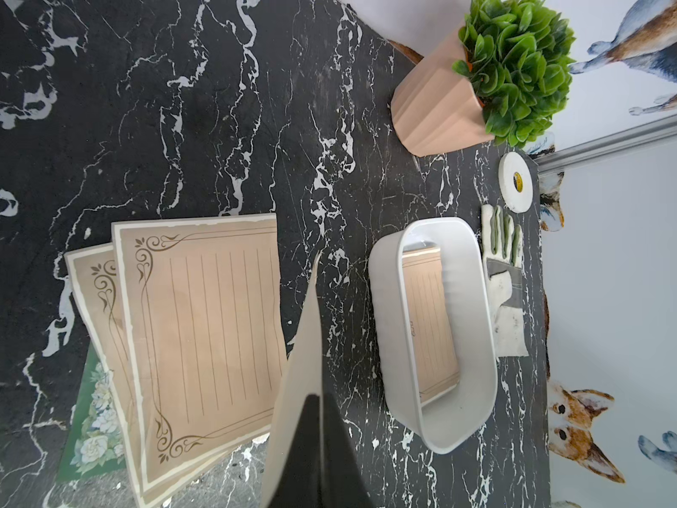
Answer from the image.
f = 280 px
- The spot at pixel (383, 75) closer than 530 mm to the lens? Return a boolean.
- true
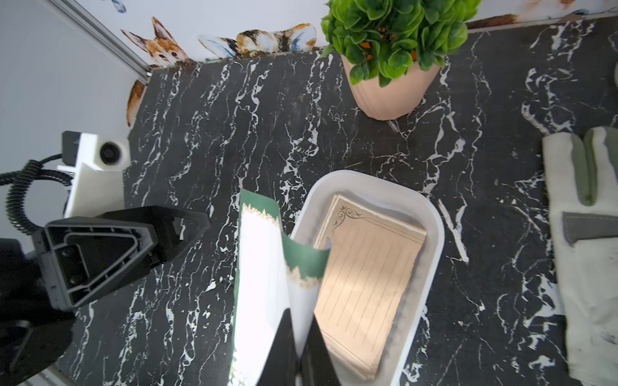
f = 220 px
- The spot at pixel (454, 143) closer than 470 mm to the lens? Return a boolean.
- true
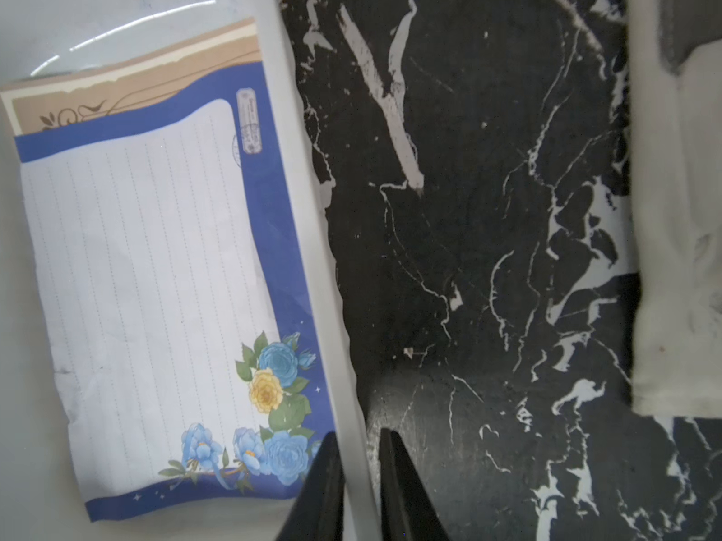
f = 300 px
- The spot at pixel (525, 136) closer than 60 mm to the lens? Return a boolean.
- false
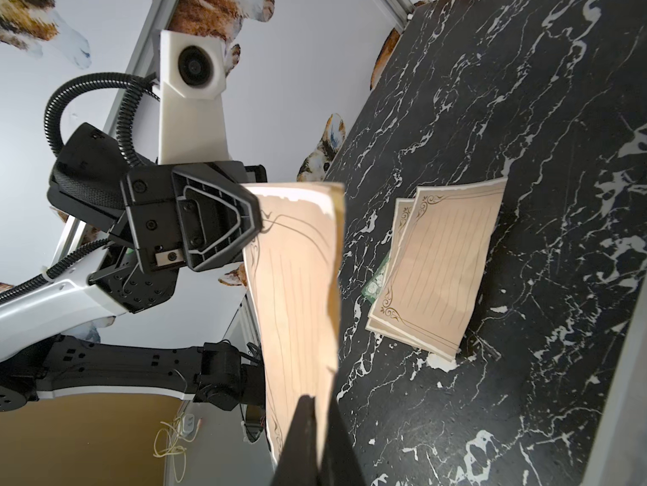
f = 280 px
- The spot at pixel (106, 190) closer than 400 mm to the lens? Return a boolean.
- true
